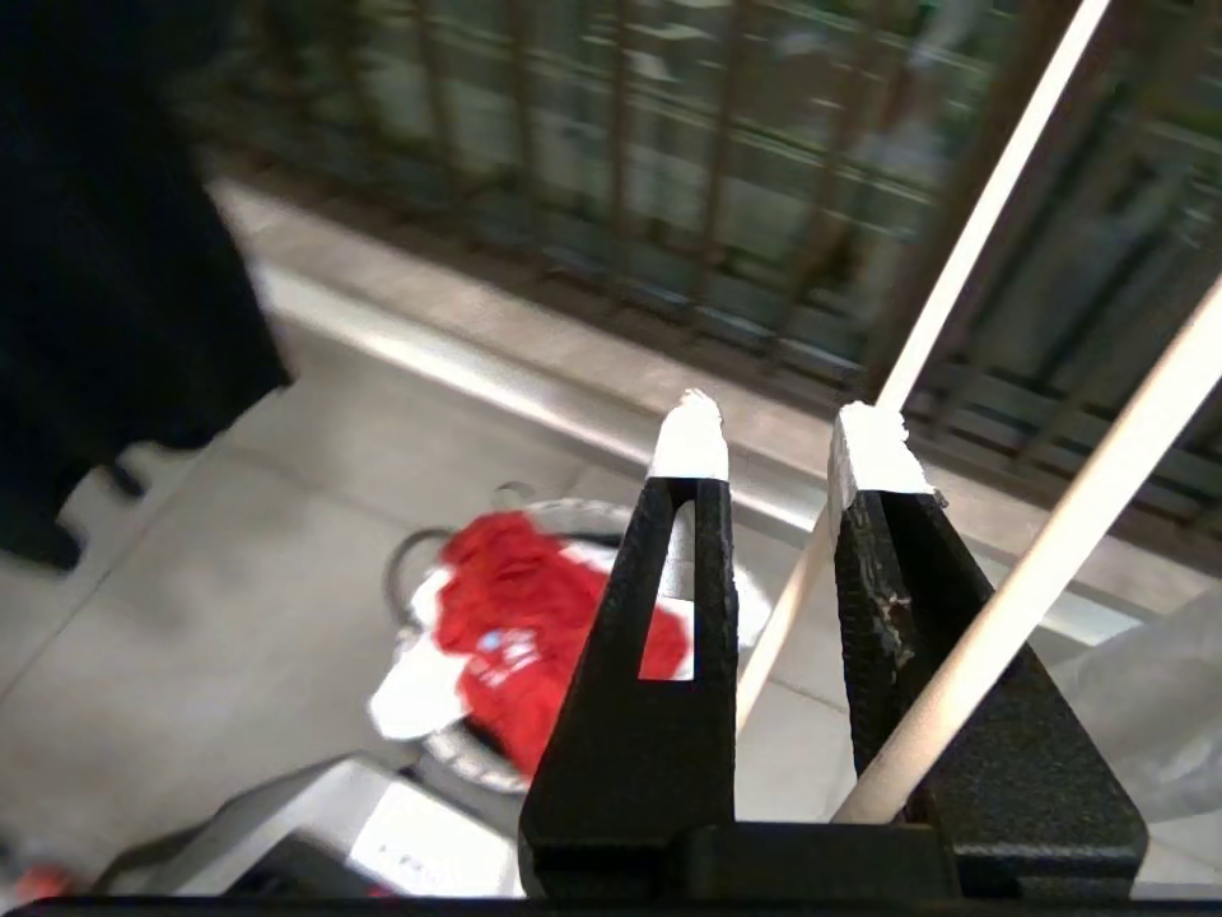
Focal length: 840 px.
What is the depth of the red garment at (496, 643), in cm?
95.6
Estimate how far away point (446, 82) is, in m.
1.05
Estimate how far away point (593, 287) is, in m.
1.27
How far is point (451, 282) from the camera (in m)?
1.30
